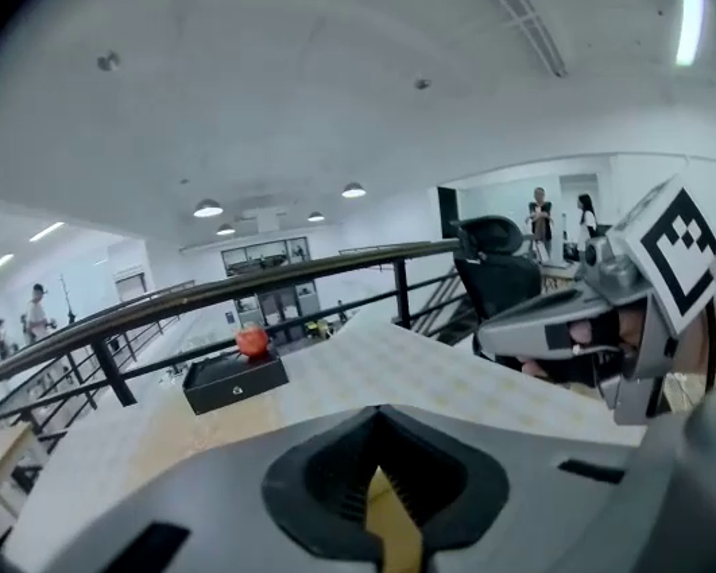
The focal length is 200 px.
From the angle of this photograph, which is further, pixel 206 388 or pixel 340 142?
pixel 340 142

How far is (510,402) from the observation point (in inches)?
11.78

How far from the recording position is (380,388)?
1.457 ft

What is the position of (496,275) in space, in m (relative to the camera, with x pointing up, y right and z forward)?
(0.053, 0.557, 0.719)

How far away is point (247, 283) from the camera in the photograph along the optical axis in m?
0.72

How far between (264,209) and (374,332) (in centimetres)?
642.1

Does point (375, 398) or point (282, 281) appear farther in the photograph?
point (282, 281)

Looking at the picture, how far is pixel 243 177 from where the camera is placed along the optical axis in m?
4.23

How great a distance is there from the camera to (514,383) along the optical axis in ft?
1.12

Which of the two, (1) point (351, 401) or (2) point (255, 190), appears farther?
(2) point (255, 190)

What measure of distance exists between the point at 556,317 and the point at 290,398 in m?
0.53

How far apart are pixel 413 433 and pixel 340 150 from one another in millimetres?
5318

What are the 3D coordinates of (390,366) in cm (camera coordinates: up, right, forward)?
(-21.9, 8.8, 52.8)

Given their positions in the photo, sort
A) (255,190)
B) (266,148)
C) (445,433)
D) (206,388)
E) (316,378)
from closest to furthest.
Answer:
(445,433)
(206,388)
(316,378)
(266,148)
(255,190)

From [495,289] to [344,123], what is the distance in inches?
165.86

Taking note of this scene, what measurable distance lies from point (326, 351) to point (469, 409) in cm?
47.8

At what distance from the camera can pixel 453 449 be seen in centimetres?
5.3

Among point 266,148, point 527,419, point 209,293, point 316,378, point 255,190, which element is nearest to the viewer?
point 527,419

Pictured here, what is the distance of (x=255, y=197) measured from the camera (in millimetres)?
5306

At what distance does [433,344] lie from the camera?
22.68 inches

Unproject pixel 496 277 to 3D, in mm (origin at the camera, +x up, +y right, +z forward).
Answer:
(48, 559, 722)

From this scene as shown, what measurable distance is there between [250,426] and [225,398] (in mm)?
107

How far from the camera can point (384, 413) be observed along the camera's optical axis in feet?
0.29
